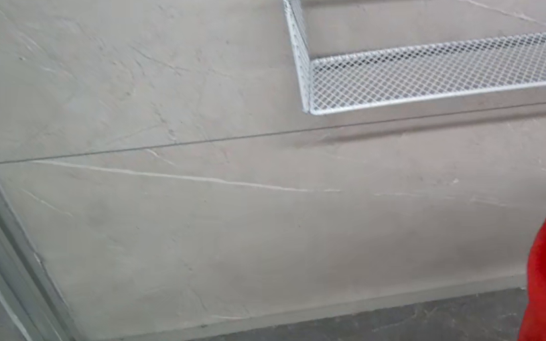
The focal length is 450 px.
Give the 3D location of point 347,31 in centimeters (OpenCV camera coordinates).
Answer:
(7.7, -12.8, 45.5)

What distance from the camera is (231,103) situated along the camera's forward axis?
50.3 centimetres

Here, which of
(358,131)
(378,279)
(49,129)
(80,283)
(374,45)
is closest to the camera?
(374,45)

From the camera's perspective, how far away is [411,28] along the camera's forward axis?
0.445 meters

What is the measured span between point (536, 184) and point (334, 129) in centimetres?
26.1

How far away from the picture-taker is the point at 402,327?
52.1 centimetres

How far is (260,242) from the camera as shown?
574mm

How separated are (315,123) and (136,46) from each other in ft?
0.580

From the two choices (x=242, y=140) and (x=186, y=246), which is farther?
(x=186, y=246)

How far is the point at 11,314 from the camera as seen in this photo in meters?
0.605

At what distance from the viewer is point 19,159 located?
1.846 feet

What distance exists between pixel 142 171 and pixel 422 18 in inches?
13.10

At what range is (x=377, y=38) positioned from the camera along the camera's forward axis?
17.85 inches

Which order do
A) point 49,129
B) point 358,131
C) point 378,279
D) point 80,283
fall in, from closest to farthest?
point 358,131, point 49,129, point 378,279, point 80,283

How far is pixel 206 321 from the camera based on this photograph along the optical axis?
63.4 cm

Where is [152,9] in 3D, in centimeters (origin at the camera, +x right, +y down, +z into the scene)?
(-9.9, -13.5, 47.5)

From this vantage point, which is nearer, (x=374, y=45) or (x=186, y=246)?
(x=374, y=45)

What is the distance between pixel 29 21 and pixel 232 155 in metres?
0.199

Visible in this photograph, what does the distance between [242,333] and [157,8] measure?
0.349 metres

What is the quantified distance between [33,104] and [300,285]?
32.8cm

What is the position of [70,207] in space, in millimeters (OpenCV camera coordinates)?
(-206, 41, 581)

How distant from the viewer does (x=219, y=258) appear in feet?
1.938
